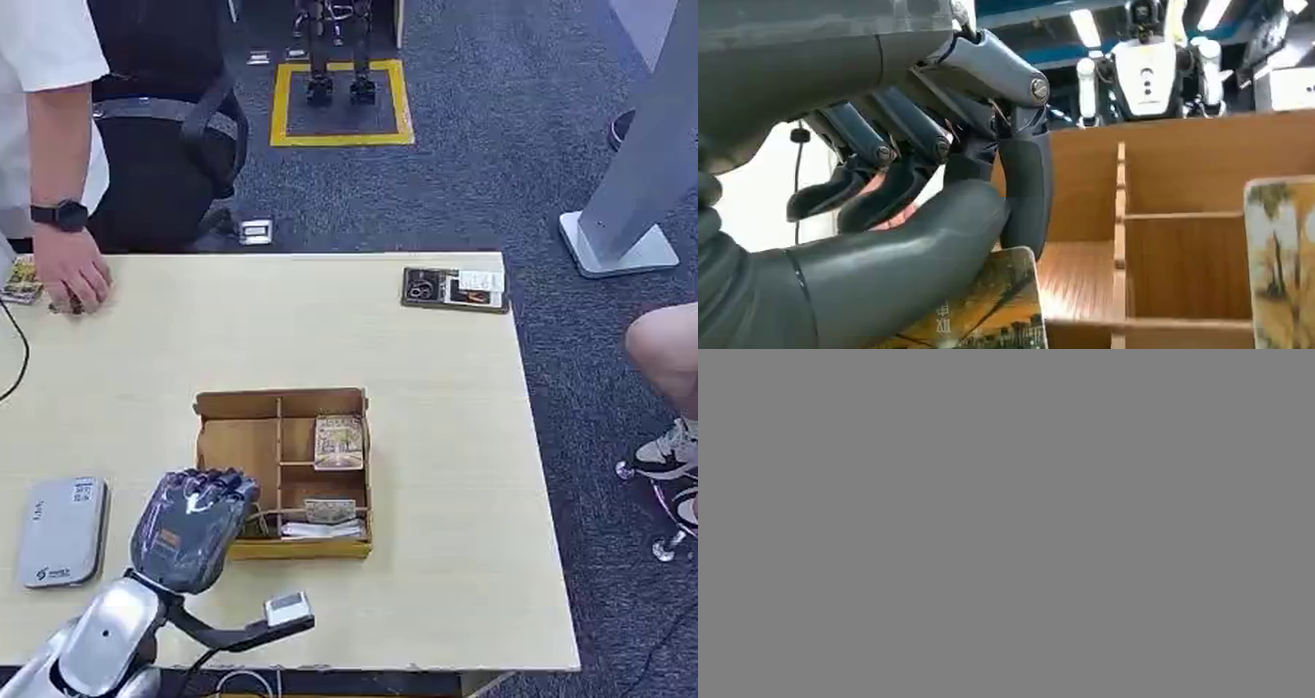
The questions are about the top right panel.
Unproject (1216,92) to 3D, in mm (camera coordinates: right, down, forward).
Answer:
(974, -380, 1957)

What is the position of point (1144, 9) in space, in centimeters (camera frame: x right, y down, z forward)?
(68.4, -81.2, 208.0)

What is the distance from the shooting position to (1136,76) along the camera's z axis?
1988 mm

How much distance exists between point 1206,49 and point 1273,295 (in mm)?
2130

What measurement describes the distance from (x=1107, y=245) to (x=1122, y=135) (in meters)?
0.058

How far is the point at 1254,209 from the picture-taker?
3.92 inches

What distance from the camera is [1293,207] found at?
0.096 m

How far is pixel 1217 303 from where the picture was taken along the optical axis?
142mm

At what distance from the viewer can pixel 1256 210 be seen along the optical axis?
0.100 m

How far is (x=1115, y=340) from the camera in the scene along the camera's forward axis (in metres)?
0.104

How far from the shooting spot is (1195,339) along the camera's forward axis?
0.102 m

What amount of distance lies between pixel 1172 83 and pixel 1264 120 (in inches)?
74.88

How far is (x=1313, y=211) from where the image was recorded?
3.75 inches

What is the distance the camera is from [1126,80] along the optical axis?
6.575ft

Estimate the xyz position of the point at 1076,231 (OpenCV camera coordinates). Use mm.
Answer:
(37, 31, 229)
